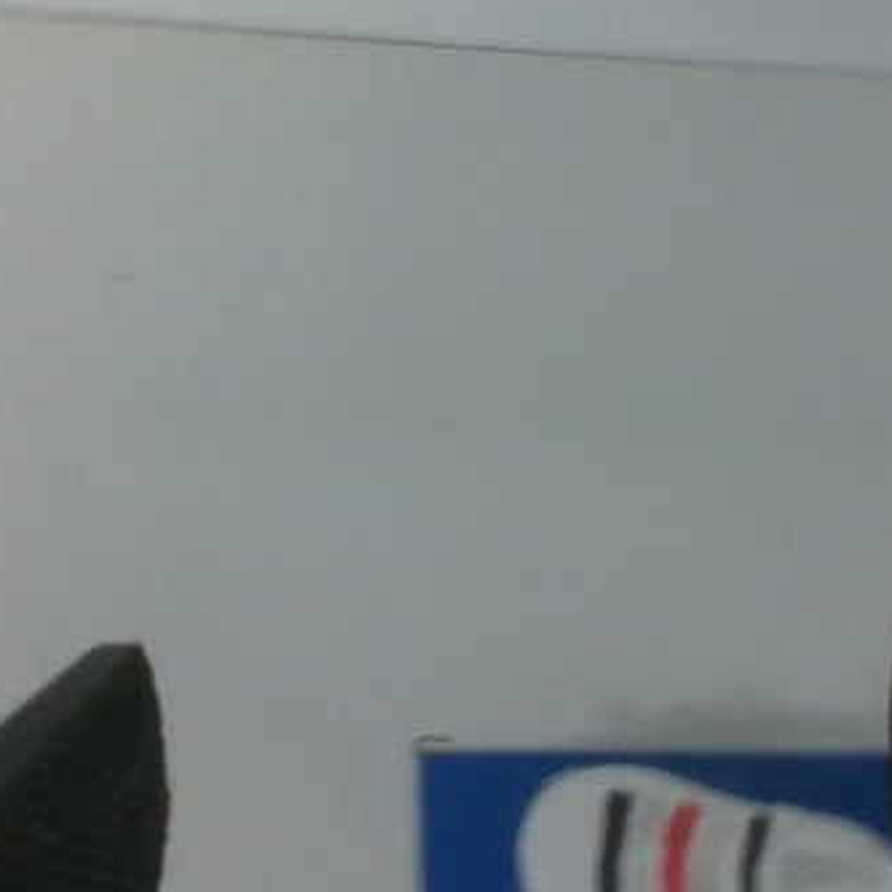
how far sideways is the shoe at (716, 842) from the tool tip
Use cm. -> right 6.8 centimeters
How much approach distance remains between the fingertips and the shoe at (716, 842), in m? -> 0.220 meters
